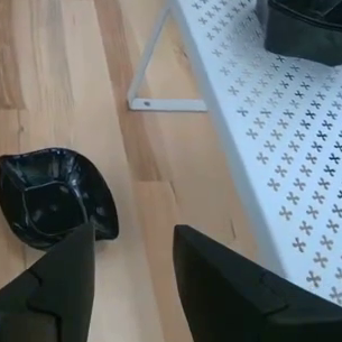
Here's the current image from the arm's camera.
(1) Measure the straight-line distance from the leaf-shaped plate seen at (54, 196) to the point at (320, 265). Answer in a sentence.
Solution: That's roughly 0.185 meters.
(2) Who's farther from the camera here, the leaf-shaped plate seen at (54, 196) or the white rack seen at (324, 165)? Answer in a sentence.
Solution: It's the leaf-shaped plate.
(3) What depth would a depth sensor at the camera report for the point at (5, 235)? Answer in a sentence.
Solution: Its depth is about 0.267 meters.
(4) Is the point at (213, 293) more remote from the camera than the point at (269, 75)? Write 1 for yes and 0 for no.
Solution: 0
(5) The point at (298, 136) to the white rack seen at (324, 165), how far? Tell me briefly.
Solution: Estimated: 0.021 meters.
(6) Depth estimate for the point at (320, 265), please. Tell me briefly.
Solution: Approximately 0.183 meters.
(7) What depth would a depth sensor at the camera report for the point at (219, 218)? Tell me briefly.
Solution: Somewhere near 0.349 meters.
